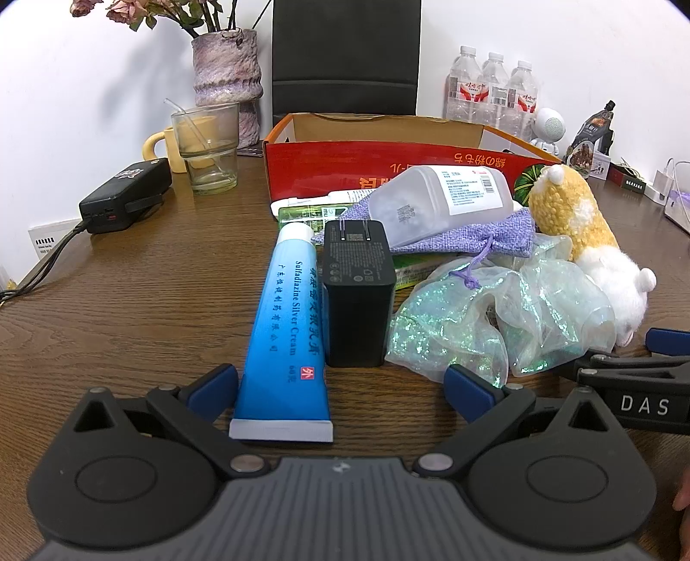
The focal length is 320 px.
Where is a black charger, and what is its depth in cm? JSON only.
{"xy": [359, 298], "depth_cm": 13.3}
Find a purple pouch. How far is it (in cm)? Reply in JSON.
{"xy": [483, 235], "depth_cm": 16.4}
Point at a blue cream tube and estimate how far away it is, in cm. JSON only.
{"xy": [287, 332], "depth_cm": 15.8}
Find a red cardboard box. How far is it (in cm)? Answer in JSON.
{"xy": [328, 162], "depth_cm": 27.9}
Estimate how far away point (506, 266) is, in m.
0.162
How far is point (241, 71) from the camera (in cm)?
44.7
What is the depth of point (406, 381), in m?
0.155
